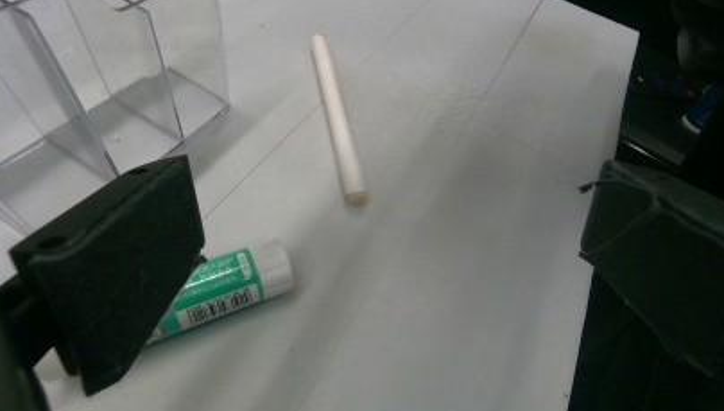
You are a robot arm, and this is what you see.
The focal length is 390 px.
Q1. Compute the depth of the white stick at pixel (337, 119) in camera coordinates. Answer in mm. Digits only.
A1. 244

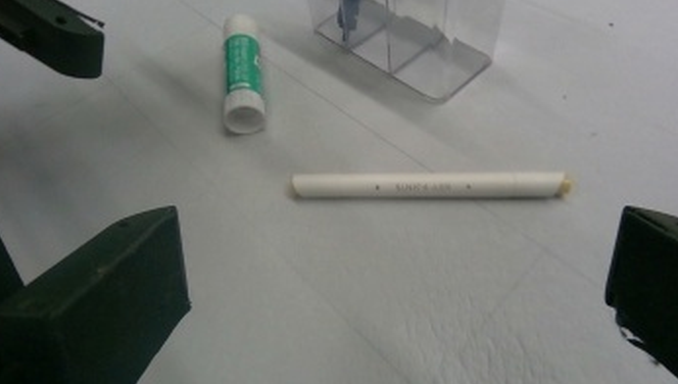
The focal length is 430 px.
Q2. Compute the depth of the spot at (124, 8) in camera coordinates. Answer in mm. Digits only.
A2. 379

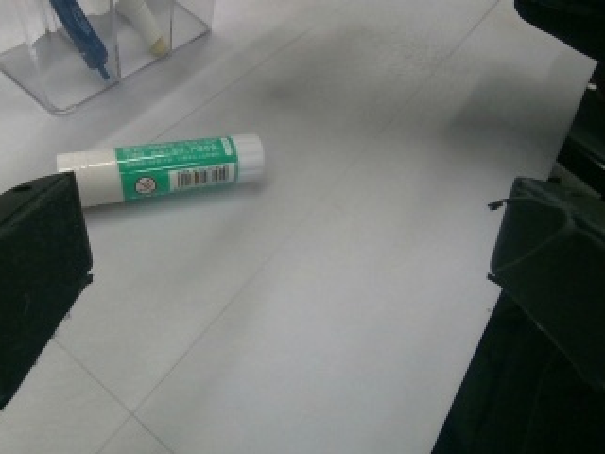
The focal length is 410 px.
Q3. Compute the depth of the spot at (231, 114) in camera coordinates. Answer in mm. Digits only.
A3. 246

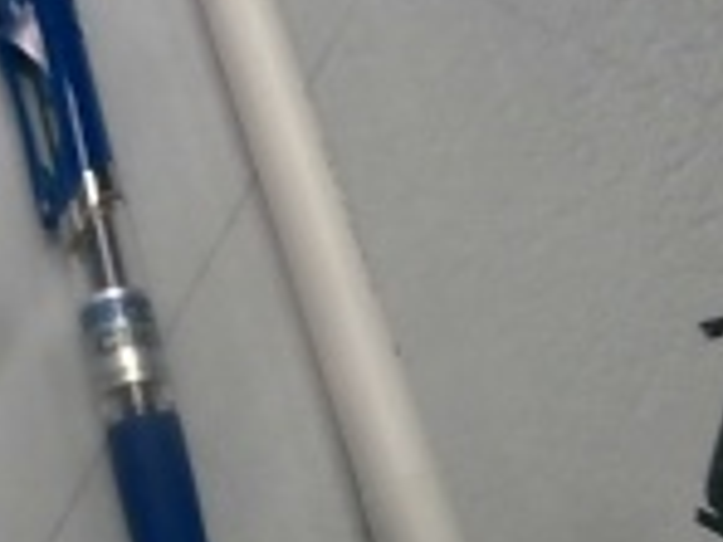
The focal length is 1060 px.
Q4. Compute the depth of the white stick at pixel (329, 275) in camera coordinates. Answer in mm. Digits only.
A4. 171

